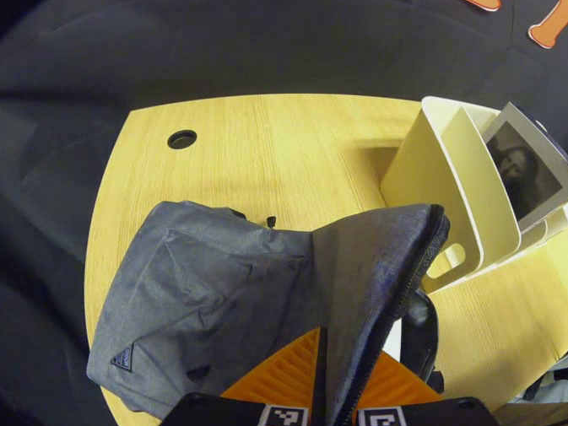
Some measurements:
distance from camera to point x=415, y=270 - 10 cm
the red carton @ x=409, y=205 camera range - not in view
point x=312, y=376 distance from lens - 9 cm
